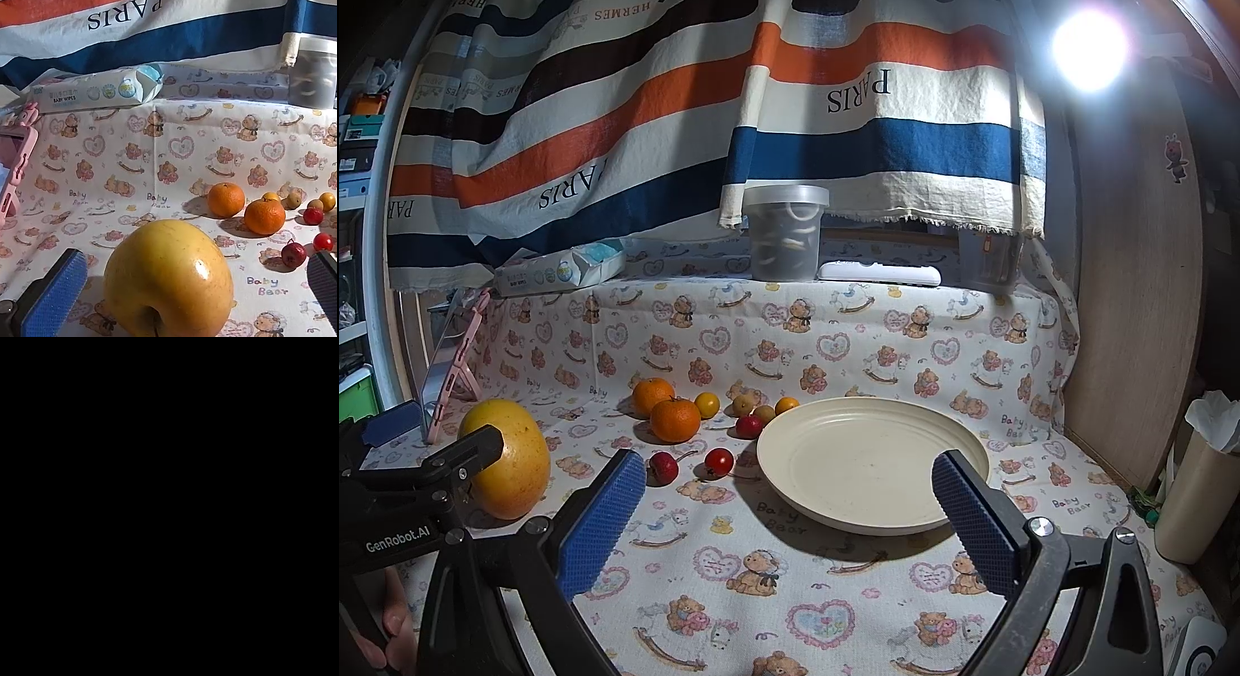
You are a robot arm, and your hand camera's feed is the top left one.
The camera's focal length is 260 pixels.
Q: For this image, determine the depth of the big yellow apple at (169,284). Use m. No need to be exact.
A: 0.13 m from the camera.
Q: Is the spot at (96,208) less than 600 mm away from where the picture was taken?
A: yes
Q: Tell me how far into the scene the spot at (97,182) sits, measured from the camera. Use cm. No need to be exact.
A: About 40 cm.
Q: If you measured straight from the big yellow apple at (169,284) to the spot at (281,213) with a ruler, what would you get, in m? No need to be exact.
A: roughly 0.21 m
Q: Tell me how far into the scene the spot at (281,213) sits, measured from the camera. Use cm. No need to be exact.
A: 29 cm from the camera.
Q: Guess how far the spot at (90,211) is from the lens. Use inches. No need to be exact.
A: Depth: 15 in.
